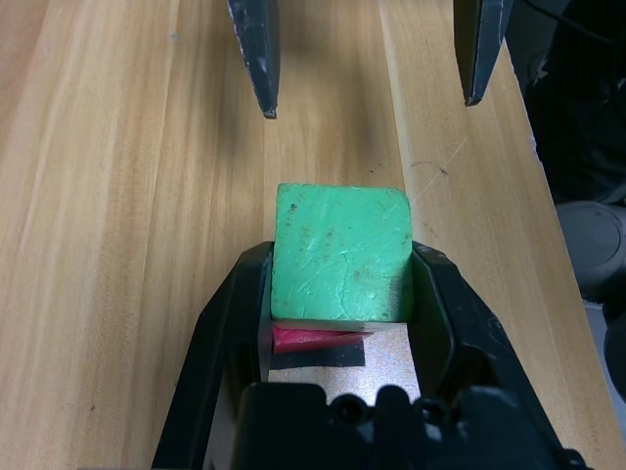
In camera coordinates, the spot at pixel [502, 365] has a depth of 74 millimetres.
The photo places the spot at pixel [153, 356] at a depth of 180 millimetres.
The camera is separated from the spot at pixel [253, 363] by 82 millimetres.
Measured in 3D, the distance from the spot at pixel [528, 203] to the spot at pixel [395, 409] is 212 millimetres.
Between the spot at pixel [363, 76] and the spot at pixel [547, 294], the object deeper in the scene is the spot at pixel [363, 76].
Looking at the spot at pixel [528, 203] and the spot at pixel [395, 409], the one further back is the spot at pixel [528, 203].
